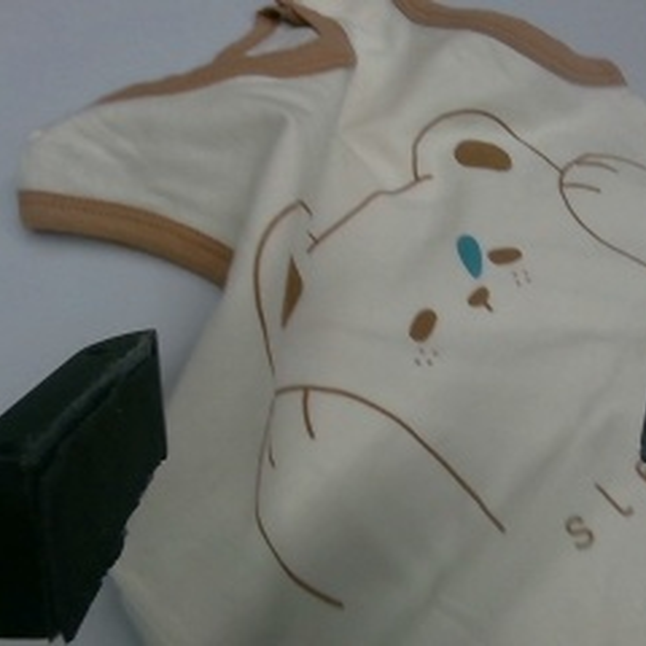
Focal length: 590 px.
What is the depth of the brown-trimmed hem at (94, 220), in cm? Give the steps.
Actual size ≈ 7.1 cm
Edges: (21, 198), (229, 262)
Size in the image = √((229 − 21)² + (262 − 198)²) = 218 px
Distance from the camera = focal length × actual size ÷ size in the image = 590 × 7.1 ÷ 218 = 19.2 cm
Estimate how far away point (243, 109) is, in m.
0.218
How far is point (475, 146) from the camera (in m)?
0.230
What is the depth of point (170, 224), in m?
0.191
